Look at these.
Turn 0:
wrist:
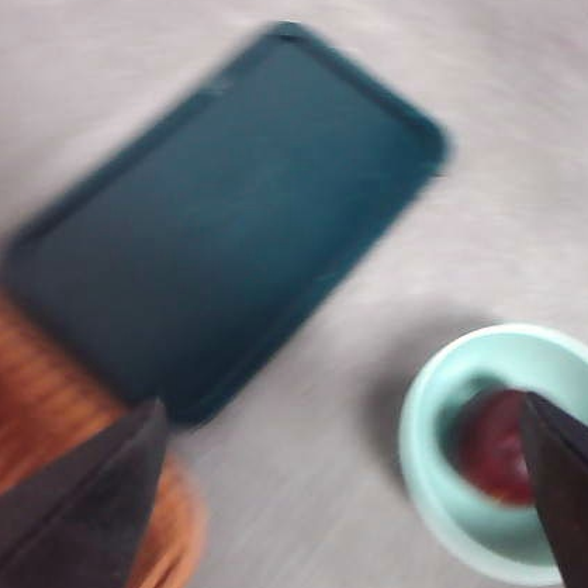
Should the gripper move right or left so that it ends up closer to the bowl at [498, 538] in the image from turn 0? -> right
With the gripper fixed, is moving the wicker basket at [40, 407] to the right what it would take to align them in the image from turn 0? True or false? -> true
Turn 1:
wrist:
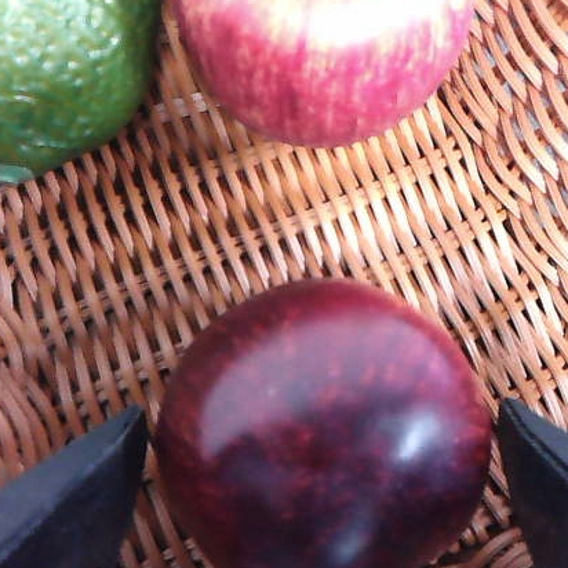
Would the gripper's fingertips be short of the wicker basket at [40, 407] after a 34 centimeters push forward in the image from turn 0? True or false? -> false
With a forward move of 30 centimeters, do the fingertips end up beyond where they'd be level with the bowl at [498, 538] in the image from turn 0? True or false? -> true
